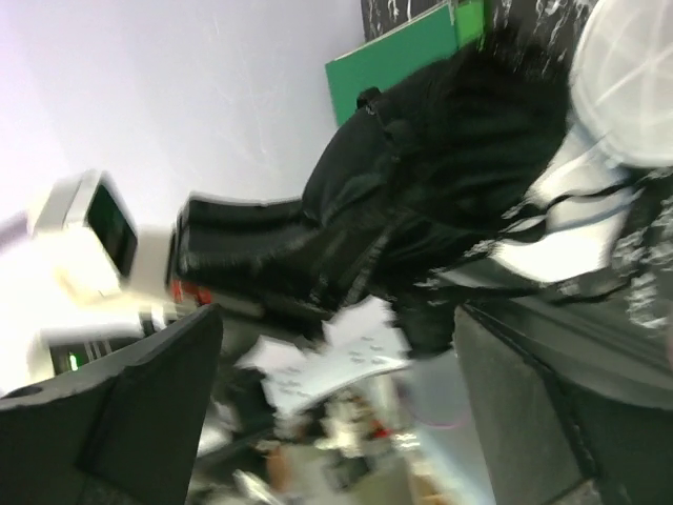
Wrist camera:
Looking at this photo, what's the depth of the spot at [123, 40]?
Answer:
approximately 62 centimeters
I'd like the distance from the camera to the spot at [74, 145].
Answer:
approximately 64 centimeters
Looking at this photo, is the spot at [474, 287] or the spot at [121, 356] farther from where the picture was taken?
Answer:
the spot at [474, 287]
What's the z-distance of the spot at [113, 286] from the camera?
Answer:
approximately 20 centimeters
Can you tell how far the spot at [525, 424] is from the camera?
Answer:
approximately 9 centimeters
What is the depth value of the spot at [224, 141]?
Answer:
approximately 72 centimeters
